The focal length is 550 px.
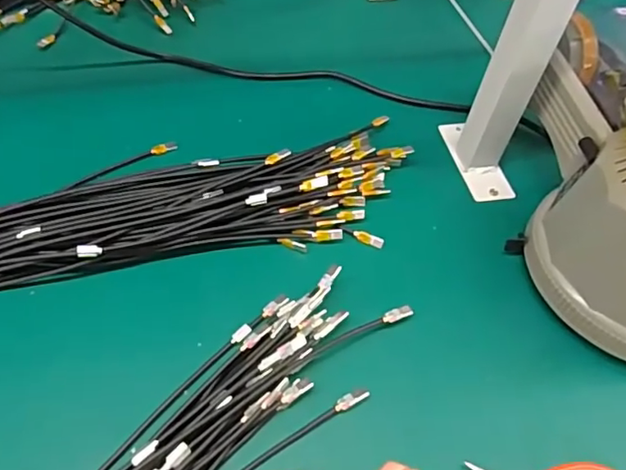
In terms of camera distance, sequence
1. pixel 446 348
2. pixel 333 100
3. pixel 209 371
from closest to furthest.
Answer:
pixel 209 371
pixel 446 348
pixel 333 100

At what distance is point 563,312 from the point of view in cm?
41.6

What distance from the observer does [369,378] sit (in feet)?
1.266

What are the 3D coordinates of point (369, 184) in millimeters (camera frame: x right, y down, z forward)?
(48, -44, 480)

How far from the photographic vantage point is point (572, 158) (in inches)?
17.60

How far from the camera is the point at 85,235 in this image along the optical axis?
0.409m

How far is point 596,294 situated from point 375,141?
0.226 metres

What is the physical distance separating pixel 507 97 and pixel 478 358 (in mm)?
207

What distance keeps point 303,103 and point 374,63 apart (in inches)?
7.27

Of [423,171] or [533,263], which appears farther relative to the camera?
[423,171]

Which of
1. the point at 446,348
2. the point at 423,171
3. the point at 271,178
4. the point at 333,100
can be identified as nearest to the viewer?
the point at 446,348

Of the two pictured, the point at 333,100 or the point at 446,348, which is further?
the point at 333,100

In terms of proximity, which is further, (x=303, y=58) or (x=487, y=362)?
(x=303, y=58)

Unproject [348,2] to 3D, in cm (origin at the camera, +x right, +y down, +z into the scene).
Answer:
(4.7, -30.4, 70.6)

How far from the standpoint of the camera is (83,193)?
0.443m

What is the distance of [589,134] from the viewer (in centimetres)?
42.6

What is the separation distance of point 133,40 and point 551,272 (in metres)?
0.508

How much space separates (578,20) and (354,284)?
0.303 metres

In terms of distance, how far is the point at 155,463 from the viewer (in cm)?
32.8

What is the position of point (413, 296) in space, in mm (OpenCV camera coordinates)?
(77, 46, 433)

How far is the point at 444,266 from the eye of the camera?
0.456m

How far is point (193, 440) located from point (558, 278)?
27.8 centimetres

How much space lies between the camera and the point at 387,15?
0.705 metres
